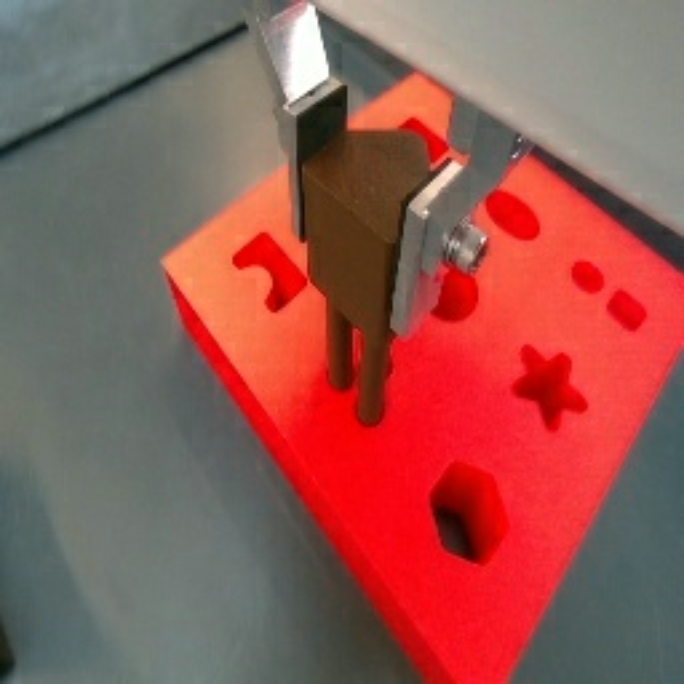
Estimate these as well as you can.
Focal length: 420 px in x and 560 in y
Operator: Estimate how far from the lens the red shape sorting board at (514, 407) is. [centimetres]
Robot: 21cm
